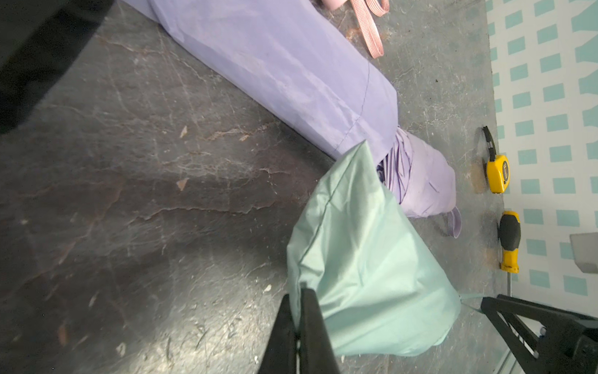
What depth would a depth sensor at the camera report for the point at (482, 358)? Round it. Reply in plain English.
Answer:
The depth of the point at (482, 358) is 39 cm.
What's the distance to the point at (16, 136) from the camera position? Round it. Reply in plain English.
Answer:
Measured from the camera, the point at (16, 136) is 8 cm away.
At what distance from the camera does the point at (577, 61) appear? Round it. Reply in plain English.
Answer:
In camera coordinates, the point at (577, 61) has a depth of 48 cm.
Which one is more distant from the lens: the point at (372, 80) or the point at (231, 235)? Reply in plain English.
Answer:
Depth comparison of the point at (372, 80) and the point at (231, 235): the farther is the point at (372, 80).
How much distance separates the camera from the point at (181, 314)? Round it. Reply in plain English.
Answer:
The point at (181, 314) has a depth from the camera of 12 cm.
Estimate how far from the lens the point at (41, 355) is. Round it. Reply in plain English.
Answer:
The distance between the lens and the point at (41, 355) is 9 cm.
